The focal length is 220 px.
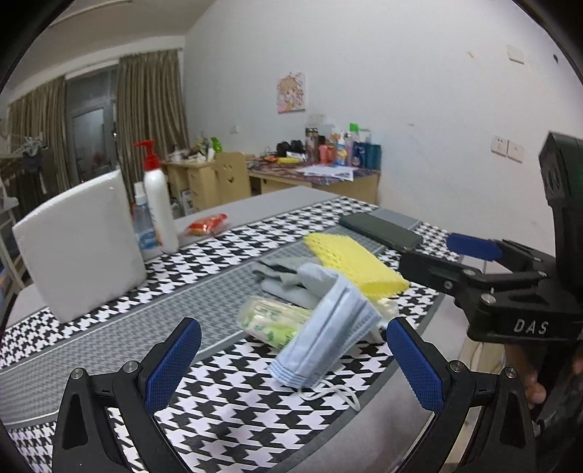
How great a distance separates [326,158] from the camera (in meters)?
1.206

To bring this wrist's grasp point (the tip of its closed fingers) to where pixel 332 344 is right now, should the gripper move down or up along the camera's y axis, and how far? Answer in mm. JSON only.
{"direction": "down", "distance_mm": 29}

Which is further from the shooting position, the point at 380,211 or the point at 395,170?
the point at 395,170

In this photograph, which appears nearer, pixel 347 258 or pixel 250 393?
pixel 250 393

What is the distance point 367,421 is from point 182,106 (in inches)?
163.53

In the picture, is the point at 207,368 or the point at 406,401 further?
the point at 207,368

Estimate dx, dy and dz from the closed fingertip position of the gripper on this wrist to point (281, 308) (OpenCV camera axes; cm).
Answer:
(-1.0, 0.9, 4.5)

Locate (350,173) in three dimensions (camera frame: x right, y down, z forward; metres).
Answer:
(0.263, -0.369, 0.962)

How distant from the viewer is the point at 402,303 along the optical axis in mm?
242

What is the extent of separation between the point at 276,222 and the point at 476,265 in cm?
40.1

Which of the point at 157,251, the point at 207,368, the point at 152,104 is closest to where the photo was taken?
the point at 207,368

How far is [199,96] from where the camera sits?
2371 mm

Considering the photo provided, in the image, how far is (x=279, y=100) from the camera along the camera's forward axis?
1448 mm

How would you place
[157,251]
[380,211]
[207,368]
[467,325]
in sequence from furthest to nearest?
[380,211] > [157,251] > [467,325] > [207,368]

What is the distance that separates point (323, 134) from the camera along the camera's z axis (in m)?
1.237

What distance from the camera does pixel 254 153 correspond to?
76.39 inches

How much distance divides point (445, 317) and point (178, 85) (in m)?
4.233

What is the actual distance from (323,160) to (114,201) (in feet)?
3.864

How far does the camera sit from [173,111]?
273.9 centimetres

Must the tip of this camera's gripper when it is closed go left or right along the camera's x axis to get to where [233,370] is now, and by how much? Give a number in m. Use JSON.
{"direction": "left", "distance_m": 0.052}

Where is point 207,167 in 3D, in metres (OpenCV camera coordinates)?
(-0.705, -0.702, 1.647)

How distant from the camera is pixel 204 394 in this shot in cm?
14.9

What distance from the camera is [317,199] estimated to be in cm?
59.4

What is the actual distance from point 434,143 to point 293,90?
1.051m

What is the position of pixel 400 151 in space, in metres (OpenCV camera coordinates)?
(0.568, -0.544, 1.008)

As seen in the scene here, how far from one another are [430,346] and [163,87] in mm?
4181

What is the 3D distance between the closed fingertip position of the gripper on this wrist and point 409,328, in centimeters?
6.7
